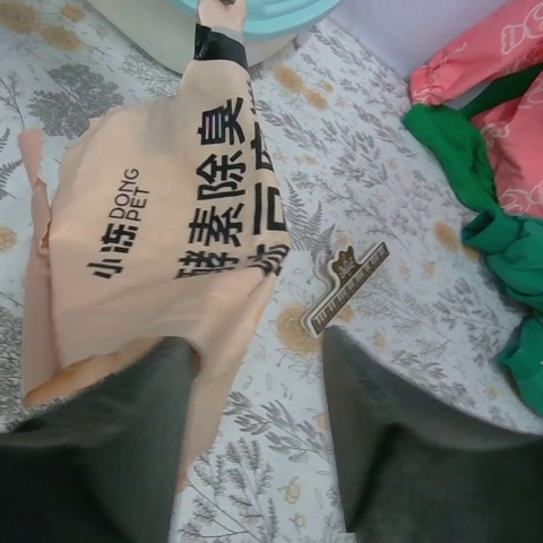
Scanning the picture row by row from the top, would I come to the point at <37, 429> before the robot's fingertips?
No.
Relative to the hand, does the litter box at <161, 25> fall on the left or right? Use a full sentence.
The litter box at <161, 25> is positioned to the gripper's left.
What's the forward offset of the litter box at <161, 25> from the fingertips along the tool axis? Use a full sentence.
To be level with the litter box at <161, 25>, the gripper must still advance 36.3 centimeters.
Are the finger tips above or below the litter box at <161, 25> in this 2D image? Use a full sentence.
In the 2D image, the finger tips are below the litter box at <161, 25>.
